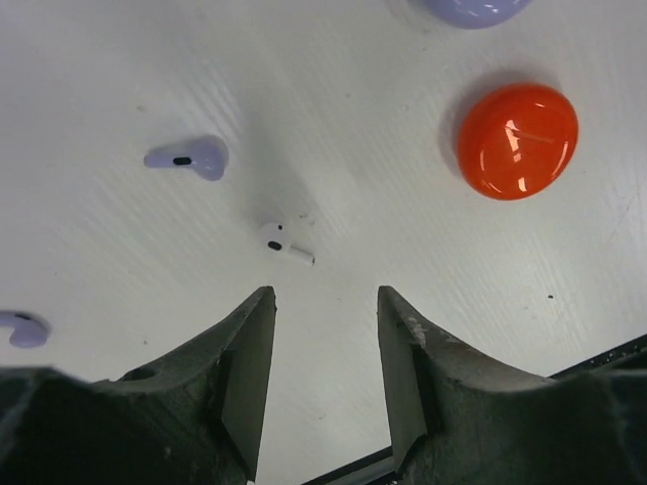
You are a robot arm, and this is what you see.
[request] From the camera, how far is the table at (100, 80)? Write numbers in words.
[reply] fifteen centimetres
[request] The spot at pixel (82, 205) is it farther from camera than the spot at pixel (11, 313)? (yes/no)
[reply] no
[request] The table at (100, 80) is how far from the white earbud at (282, 244)? Write numbers in words.
[reply] ten centimetres
[request] Find the depth of the white earbud at (282, 244). Write numbers in words.
[reply] nineteen centimetres
[request] In three-dimensional space, how far apart are the spot at pixel (89, 305) and the spot at pixel (119, 164)? Write numbers in words.
[reply] eight centimetres
[request] The spot at pixel (470, 254) or the spot at pixel (374, 360): which one is farther away from the camera?
[reply] the spot at pixel (374, 360)
[request] Distance between the spot at pixel (11, 313) and the spot at pixel (190, 203) please
Write numbers in words.
[reply] twelve centimetres
[request] Check whether the spot at pixel (89, 305) lies at a greater depth than the spot at pixel (119, 164). (yes/no)
[reply] yes
